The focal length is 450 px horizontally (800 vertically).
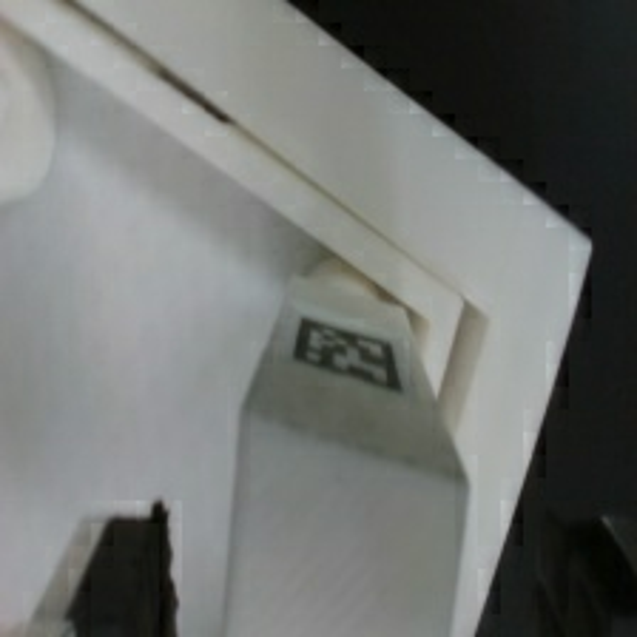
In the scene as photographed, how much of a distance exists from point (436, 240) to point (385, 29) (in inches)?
1.78

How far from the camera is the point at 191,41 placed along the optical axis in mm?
115

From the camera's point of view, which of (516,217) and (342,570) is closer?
(342,570)

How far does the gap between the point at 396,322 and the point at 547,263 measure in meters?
0.040

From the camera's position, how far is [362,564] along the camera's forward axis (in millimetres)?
62

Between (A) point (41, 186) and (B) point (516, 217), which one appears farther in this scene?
(A) point (41, 186)

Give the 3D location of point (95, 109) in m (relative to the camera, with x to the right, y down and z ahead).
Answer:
(-0.072, -0.036, 0.142)

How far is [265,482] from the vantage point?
0.062 meters

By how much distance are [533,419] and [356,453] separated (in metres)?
0.080

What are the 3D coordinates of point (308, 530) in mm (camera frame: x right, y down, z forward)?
(-2, 17, 63)

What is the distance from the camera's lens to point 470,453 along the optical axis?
4.89 inches

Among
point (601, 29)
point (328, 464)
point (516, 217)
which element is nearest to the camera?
point (328, 464)

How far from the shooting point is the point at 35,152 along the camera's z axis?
0.142 m

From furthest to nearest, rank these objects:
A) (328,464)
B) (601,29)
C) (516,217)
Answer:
(601,29) > (516,217) > (328,464)

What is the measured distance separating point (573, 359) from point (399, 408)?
3.98 inches

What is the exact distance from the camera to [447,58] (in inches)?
5.50

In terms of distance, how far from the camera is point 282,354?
8.4 cm

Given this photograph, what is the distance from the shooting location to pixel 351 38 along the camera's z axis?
0.460 ft

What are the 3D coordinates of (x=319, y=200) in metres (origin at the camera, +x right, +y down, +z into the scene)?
(-0.001, -0.017, 0.120)

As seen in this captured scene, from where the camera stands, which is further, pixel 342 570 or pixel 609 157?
pixel 609 157

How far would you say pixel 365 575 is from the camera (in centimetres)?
6.3

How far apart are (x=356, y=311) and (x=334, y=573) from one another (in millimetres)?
57
